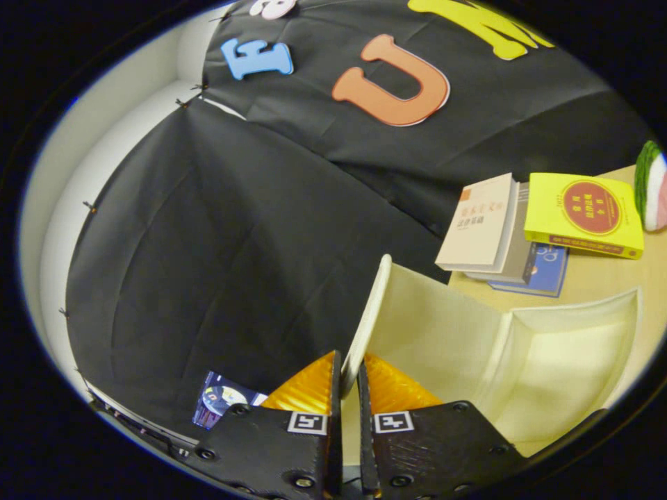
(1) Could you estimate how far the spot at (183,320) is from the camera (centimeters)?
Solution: roughly 65.1cm
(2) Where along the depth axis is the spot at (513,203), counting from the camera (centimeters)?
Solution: roughly 35.8cm
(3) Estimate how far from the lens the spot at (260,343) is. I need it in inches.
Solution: roughly 28.8in
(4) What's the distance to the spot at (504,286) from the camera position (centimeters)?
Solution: roughly 36.1cm
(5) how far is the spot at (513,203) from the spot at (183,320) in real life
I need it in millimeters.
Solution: roughly 1081mm
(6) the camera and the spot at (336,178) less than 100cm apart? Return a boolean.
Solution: true
